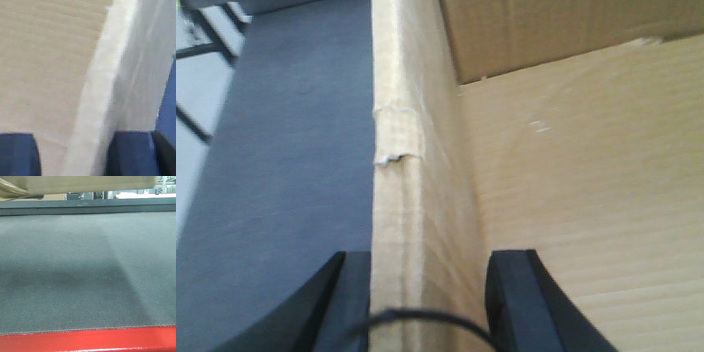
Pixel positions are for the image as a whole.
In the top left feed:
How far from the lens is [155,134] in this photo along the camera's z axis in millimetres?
107

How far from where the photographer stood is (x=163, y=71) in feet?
0.697

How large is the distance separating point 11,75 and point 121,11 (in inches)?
9.23

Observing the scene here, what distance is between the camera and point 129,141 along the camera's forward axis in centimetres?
10.3

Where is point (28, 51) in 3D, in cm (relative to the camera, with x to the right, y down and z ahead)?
(-4.5, -2.7, 32.8)

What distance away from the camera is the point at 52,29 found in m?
0.335

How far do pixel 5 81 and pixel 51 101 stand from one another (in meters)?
0.039

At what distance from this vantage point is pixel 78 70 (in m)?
0.318

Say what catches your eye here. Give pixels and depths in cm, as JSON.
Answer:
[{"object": "carton", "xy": [146, 9], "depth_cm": 10.7}]

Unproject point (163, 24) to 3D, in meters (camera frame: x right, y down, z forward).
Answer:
(0.025, -0.021, 0.145)

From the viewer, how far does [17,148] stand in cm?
10.0

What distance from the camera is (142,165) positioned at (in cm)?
9.7

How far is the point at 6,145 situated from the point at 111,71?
3.0 centimetres

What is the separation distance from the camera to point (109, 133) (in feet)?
0.324

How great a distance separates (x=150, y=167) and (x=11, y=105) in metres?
0.224
